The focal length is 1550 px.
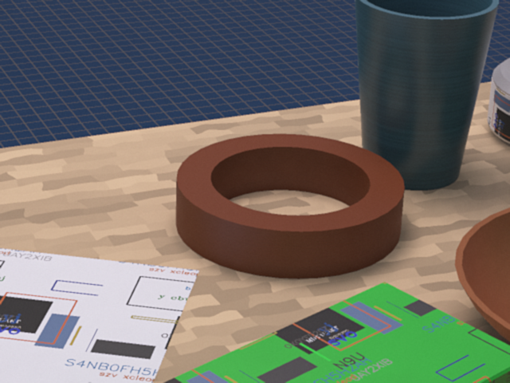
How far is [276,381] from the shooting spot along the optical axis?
482 millimetres

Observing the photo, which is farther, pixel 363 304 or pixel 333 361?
pixel 363 304

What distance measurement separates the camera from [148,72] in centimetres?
285.5

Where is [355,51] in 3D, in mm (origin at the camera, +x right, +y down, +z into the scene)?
(194, -271, 2994)

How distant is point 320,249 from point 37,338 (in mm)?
134

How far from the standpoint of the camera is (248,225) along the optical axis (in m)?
0.689

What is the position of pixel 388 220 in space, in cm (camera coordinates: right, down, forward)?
(6.1, 1.3, 71.0)

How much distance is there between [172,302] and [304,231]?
2.64 inches

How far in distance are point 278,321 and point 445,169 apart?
0.163 metres

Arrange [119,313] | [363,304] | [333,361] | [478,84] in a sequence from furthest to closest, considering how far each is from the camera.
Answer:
[478,84]
[119,313]
[363,304]
[333,361]

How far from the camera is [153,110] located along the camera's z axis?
269.2 cm

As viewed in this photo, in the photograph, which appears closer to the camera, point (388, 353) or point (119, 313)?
point (388, 353)

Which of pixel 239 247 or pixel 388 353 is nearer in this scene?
pixel 388 353

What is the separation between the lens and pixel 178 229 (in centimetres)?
73.1

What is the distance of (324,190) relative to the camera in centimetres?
77.3

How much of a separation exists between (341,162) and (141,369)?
0.606 feet

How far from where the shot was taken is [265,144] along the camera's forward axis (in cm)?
77.1

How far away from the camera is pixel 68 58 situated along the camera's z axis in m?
2.902

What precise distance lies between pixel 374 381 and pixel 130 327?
0.191 meters

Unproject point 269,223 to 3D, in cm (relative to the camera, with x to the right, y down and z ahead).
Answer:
(0.7, 1.4, 69.2)

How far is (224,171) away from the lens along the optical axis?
75.6cm

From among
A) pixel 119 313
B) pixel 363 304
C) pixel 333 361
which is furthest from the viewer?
pixel 119 313

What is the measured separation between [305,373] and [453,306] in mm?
206
